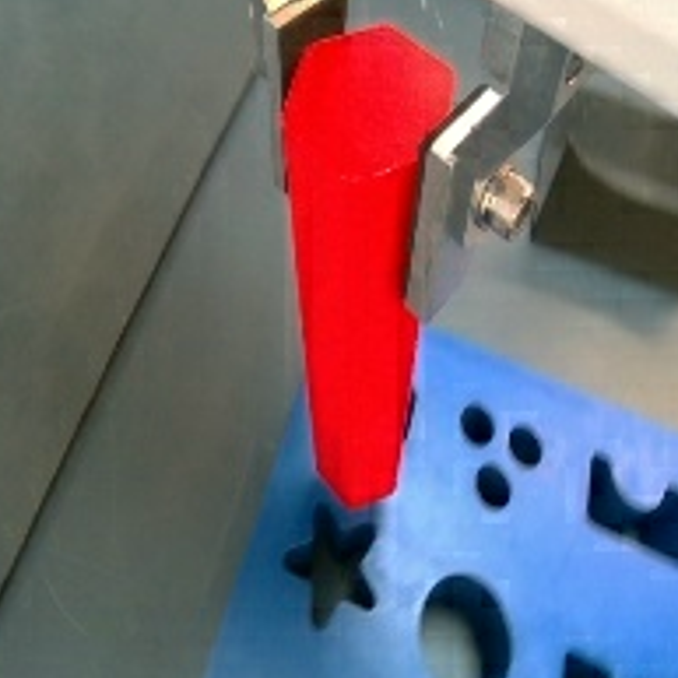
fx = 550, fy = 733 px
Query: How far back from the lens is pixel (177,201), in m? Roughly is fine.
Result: Roughly 0.39 m from the viewpoint.
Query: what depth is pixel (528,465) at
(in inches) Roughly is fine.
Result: About 12 in.
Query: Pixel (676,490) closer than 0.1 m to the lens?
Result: No
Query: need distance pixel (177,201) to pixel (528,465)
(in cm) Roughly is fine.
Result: Close to 27 cm.
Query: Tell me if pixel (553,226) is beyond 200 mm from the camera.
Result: Yes
